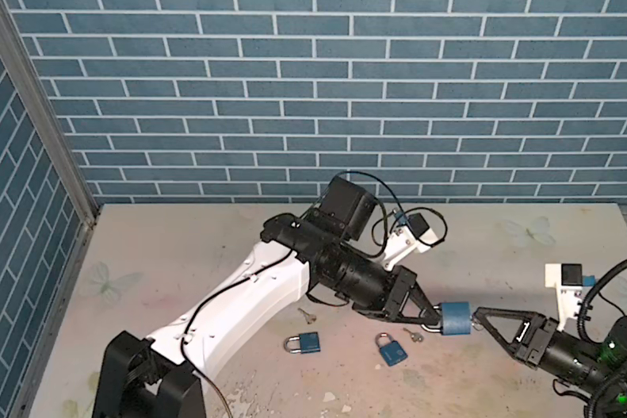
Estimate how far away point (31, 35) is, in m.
0.971
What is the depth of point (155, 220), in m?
1.235
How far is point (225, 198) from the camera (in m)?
1.262
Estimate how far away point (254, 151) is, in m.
1.164
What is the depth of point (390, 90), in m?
1.050
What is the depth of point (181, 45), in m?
0.986
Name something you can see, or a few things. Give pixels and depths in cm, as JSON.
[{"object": "blue padlock", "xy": [393, 353], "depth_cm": 100.1}]
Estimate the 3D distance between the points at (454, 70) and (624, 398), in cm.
61.6
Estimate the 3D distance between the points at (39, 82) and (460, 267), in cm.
84.2
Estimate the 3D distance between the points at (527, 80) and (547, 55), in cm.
5.2
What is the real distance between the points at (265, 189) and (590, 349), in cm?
75.1
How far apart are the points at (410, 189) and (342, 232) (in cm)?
58.3
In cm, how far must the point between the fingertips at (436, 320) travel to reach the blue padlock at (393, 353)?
23.3
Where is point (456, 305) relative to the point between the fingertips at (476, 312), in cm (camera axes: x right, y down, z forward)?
-2.8, -0.9, -0.4
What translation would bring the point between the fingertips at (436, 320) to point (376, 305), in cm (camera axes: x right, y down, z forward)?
-8.4, -2.5, -5.7
